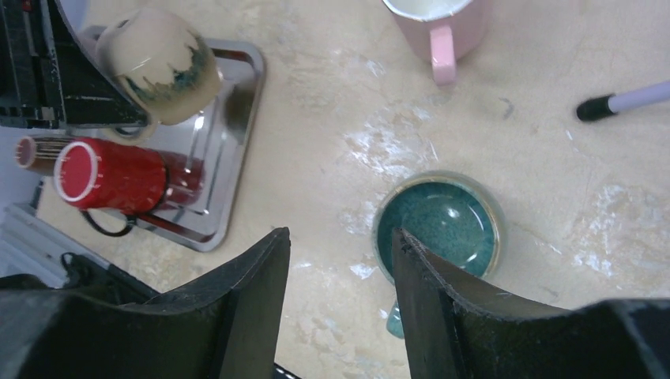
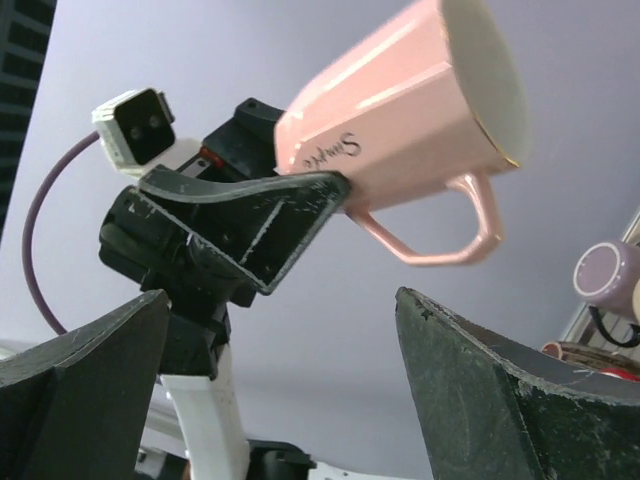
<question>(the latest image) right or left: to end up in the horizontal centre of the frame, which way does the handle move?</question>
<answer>Left</answer>
